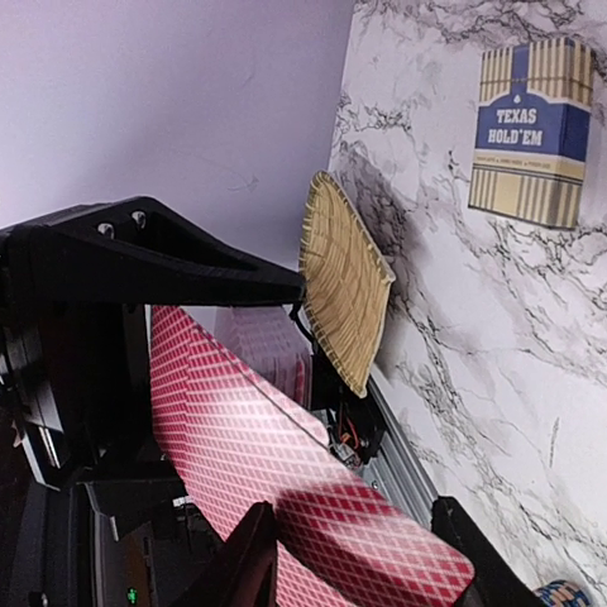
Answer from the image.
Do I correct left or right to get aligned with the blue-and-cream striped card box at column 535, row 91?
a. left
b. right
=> b. right
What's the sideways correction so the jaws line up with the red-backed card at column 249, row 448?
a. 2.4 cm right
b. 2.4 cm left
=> b. 2.4 cm left
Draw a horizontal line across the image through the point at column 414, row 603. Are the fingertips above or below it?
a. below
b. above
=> b. above
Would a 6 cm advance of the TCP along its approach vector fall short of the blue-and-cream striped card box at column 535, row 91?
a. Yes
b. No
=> a. Yes
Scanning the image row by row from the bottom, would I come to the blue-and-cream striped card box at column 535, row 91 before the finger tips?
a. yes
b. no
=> b. no
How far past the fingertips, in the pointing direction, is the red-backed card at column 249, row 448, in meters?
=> 0.008 m
